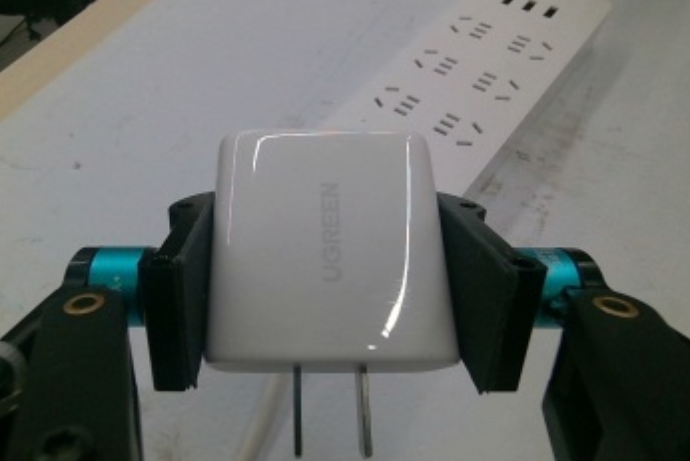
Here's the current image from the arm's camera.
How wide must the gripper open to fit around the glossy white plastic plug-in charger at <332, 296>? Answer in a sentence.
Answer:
The glossy white plastic plug-in charger at <332, 296> is approximately 1.9 inches in width.
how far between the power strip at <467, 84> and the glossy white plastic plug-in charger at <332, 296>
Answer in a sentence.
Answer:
The power strip at <467, 84> and the glossy white plastic plug-in charger at <332, 296> are 8.3 inches apart.
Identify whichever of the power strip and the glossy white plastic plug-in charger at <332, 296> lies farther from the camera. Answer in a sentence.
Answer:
Of the power strip and the glossy white plastic plug-in charger at <332, 296>, the one with the larger depth is the power strip.
